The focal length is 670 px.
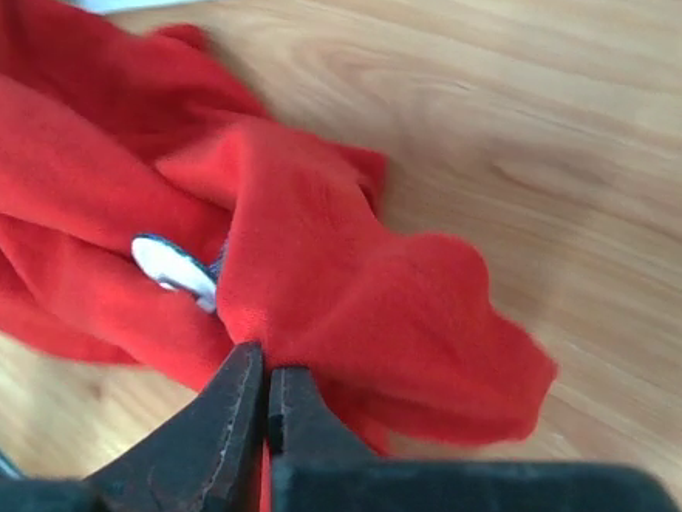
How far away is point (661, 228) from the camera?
0.879 ft

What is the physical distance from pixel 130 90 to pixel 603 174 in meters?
0.235

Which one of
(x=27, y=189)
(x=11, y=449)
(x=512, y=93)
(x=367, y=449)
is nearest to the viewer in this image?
(x=367, y=449)

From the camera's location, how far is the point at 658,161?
26.7 cm

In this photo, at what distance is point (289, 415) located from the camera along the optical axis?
0.325 feet

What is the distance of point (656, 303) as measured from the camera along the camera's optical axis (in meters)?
0.270

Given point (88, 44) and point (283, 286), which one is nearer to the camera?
point (283, 286)

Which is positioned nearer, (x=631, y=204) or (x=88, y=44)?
(x=631, y=204)

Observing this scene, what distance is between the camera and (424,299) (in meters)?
0.154

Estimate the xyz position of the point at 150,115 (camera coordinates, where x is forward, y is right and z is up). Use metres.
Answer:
(0.344, -0.100, 0.073)

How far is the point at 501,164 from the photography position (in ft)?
0.977

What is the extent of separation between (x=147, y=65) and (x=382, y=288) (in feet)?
0.830

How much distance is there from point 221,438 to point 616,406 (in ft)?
0.767

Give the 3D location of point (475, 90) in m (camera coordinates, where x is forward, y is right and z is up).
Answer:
(0.301, 0.059, 0.073)

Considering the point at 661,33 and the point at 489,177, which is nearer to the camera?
the point at 661,33

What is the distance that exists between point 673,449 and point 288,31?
265 millimetres

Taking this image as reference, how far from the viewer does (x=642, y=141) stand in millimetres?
269

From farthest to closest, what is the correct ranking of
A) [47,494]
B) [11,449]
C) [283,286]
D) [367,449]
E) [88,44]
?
1. [11,449]
2. [88,44]
3. [283,286]
4. [367,449]
5. [47,494]

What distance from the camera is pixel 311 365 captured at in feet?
0.434

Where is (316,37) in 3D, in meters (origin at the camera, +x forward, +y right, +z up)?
(0.341, -0.013, 0.111)

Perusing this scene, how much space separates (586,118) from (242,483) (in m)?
0.240

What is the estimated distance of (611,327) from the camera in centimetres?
28.0

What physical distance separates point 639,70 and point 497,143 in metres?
0.061
